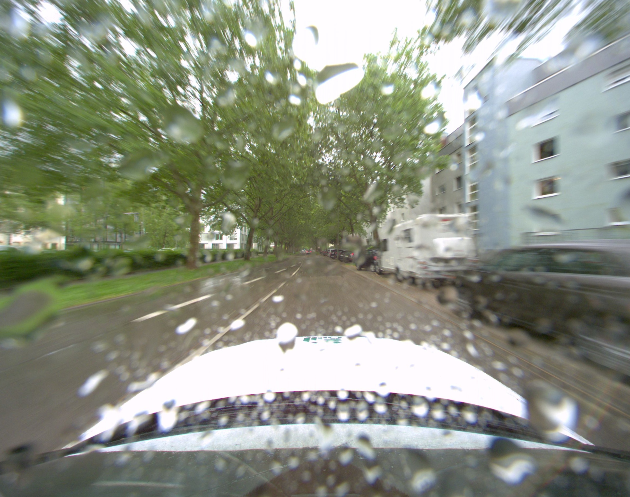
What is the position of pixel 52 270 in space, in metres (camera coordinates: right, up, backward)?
(-13.74, -1.18, -12.13)

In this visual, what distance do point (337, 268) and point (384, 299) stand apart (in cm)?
1234

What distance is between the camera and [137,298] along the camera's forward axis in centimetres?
972

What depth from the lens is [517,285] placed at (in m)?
3.85

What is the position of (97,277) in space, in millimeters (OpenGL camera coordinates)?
(-13818, -1852, -14654)

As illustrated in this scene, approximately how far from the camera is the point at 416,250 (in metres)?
8.75

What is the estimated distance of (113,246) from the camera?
53.3ft

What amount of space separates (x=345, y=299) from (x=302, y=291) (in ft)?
6.69

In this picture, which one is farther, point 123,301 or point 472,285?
point 123,301

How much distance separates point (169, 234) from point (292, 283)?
4866cm

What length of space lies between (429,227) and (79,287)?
14147 millimetres

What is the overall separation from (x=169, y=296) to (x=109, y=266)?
35.8 feet

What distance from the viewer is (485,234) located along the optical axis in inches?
815

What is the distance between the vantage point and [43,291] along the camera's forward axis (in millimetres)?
8709

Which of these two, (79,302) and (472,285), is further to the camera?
(79,302)

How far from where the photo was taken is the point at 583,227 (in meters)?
15.5

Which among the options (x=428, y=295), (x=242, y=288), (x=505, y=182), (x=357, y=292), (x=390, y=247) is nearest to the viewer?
(x=428, y=295)

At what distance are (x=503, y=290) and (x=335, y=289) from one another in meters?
5.76

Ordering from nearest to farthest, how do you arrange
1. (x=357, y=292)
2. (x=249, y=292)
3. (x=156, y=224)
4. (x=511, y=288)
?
(x=511, y=288)
(x=357, y=292)
(x=249, y=292)
(x=156, y=224)

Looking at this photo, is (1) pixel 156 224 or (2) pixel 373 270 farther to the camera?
(1) pixel 156 224

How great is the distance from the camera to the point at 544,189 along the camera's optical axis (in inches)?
758

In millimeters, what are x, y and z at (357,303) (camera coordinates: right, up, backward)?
(1093, -1613, -6836)

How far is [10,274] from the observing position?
1036 cm
